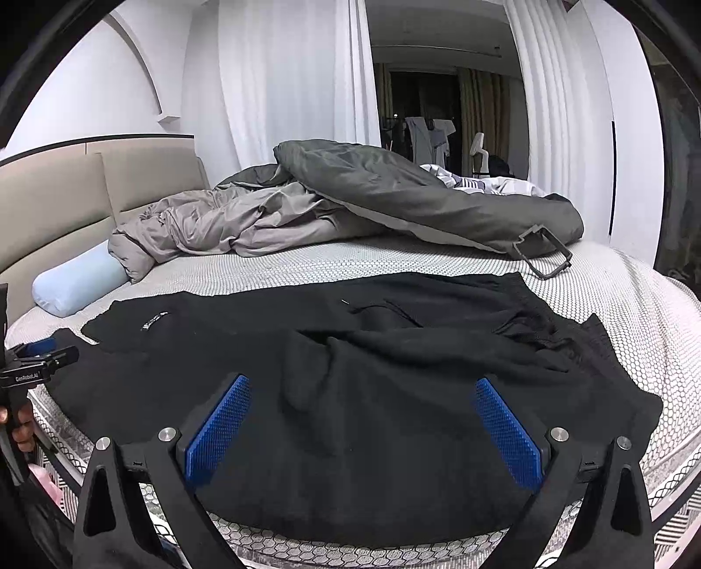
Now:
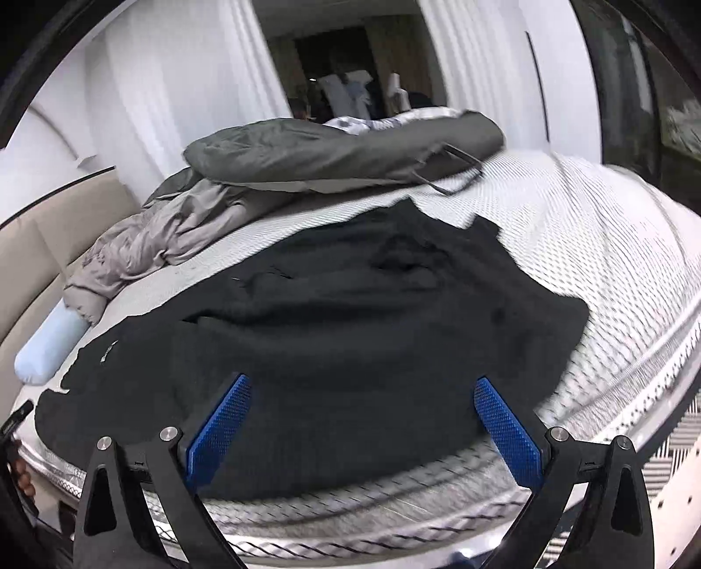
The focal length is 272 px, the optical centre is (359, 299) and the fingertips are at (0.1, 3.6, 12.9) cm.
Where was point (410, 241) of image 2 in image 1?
[535, 321]
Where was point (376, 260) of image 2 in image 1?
[503, 331]
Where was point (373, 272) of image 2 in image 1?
[504, 342]
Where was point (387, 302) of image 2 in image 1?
[521, 374]
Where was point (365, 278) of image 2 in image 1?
[498, 346]
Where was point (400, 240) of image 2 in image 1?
[525, 318]
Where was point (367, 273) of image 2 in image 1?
[499, 342]
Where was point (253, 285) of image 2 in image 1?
[367, 316]
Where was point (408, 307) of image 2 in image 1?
[539, 382]
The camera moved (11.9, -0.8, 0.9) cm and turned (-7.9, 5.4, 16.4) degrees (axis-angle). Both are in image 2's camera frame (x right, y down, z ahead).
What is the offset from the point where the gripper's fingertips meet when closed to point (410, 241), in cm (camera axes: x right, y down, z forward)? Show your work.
In image 1: (535, 321)
Lens distortion: too large to triangulate
Estimated depth ≈ 27.2 cm
Right of the camera ≈ 5.3 cm
Down from the camera ≈ -6.0 cm
Offset = (right, down, depth) − fingertips = (5.3, -6.0, 27.2) − (0.1, 3.6, 12.9) = (5.2, -9.6, 14.3) cm
Would closing now pinch that exact spot? no
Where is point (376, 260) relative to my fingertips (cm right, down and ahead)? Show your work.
In image 1: (503, 331)
Lens distortion: too large to triangulate
Estimated depth ≈ 27.3 cm
Right of the camera = (x − centre x) × depth / focal length = (376 − 359) × 27.3 / 272 = 1.7 cm
Down from the camera = (y − centre y) × depth / focal length = (260 − 299) × 27.3 / 272 = -3.9 cm
Offset = (right, down, depth) − fingertips = (1.7, -3.9, 27.3) − (0.1, 3.6, 12.9) = (1.6, -7.5, 14.4) cm
Would closing now pinch that exact spot? no
